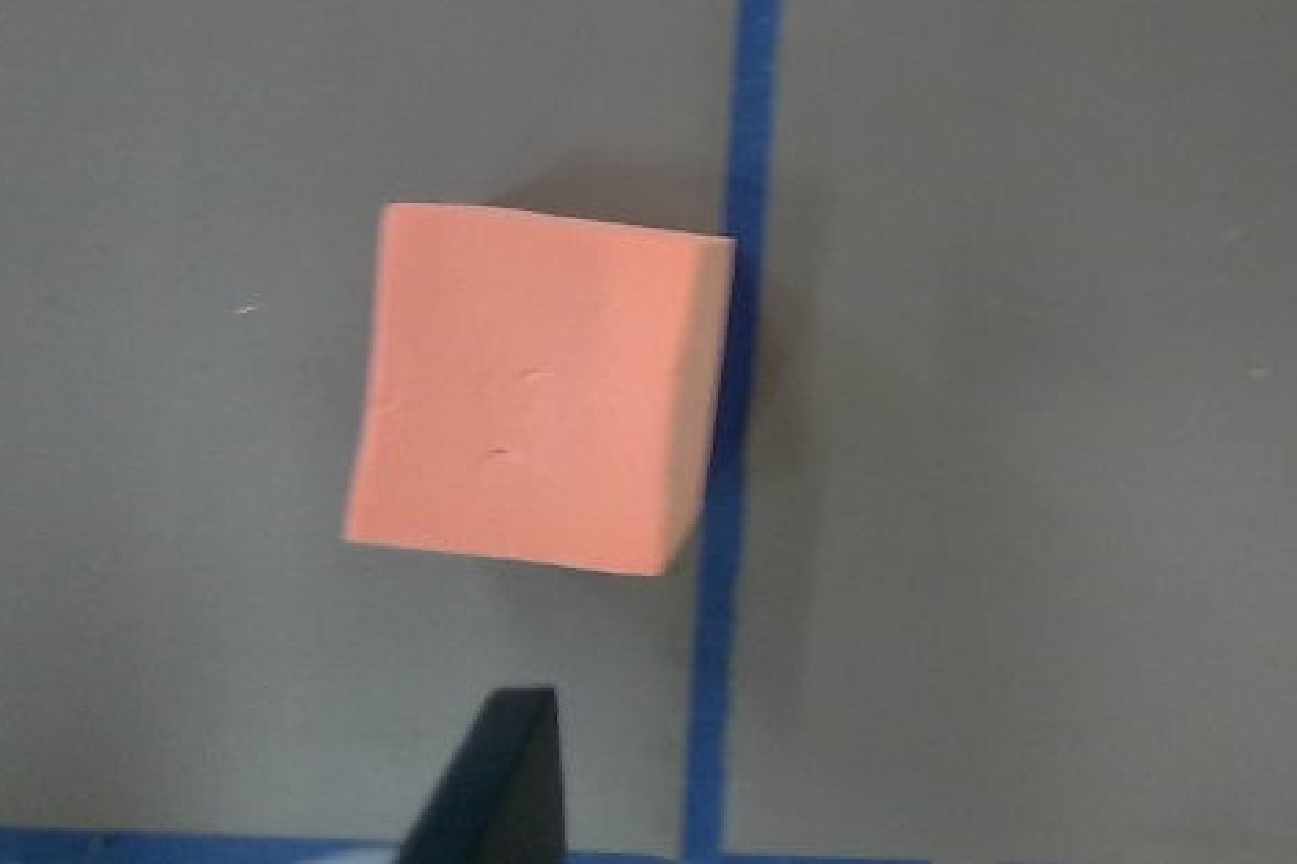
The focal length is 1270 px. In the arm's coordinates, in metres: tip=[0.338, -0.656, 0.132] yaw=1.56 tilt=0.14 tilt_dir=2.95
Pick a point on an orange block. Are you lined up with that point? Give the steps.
Orange block: at (549, 349)
Where the gripper would land: (888, 520)
Error right in the image ≈ -0.063 m
Error up in the image ≈ 0.044 m
Image right, in the arm's axes = (cos(yaw), sin(yaw)) = (cos(1.56), sin(1.56)) = (0.011, 1.000)
Image up, in the arm's axes = (-sin(yaw), cos(yaw)) = (-1.000, 0.011)
Move = error right × image right + error up × image up = -0.063 × (0.011, 1.000) + 0.044 × (-1.000, 0.011) = (-0.045, -0.063) m
New position = tip + move = (0.338, -0.656) + (-0.045, -0.063) = (0.293, -0.719) m
Length of the move = √((-0.045)² + (-0.063)²) = 0.077 m
Lined up (within 0.02 m)? 0.077 ≥ 0.02, so no
